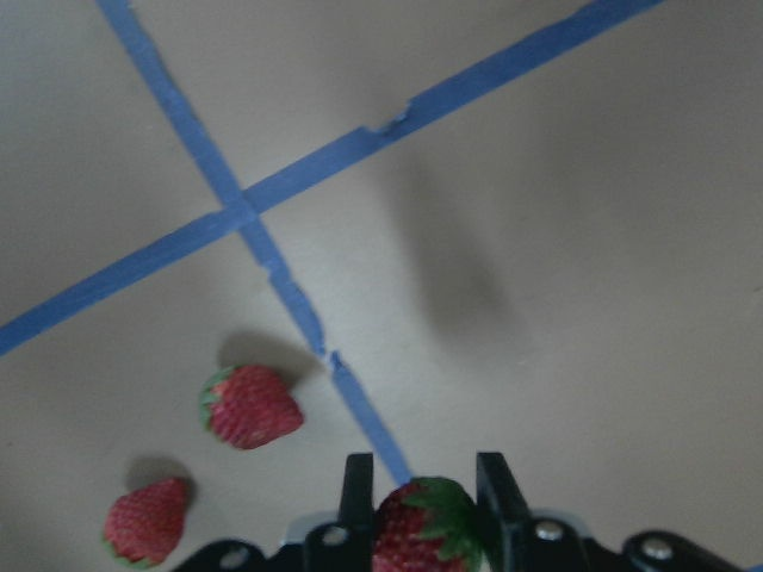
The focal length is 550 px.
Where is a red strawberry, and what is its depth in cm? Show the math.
Location: (250, 410)
Edge pixels: (205, 427), (286, 386)
Size in the image = √((286 - 205)² + (427 - 386)²) = 91 px
True size ≈ 3.2 cm
Distance = focal length × true size / size in the image = 550 × 3.2 / 91 = 19.3 cm
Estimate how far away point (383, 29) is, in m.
0.18
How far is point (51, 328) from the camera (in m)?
0.22
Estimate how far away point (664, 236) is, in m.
0.19
